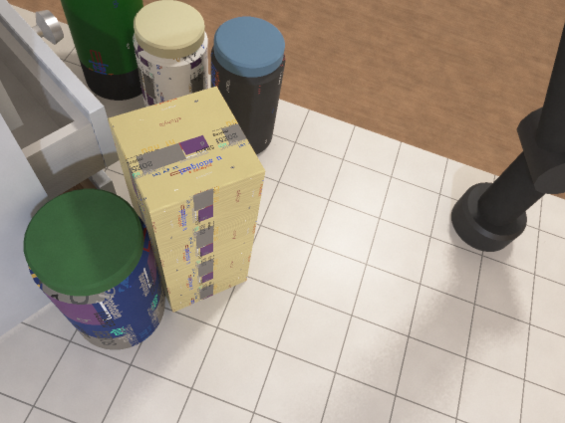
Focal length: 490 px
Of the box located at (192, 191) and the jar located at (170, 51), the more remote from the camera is the jar.
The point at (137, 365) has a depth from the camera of 16.7 inches.
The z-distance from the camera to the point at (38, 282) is 12.5 inches.
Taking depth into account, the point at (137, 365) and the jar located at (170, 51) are 11.0 inches apart.
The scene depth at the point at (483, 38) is 84.6 inches.
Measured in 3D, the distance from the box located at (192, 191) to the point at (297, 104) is 62.8 inches.
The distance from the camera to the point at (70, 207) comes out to 12.8 inches.
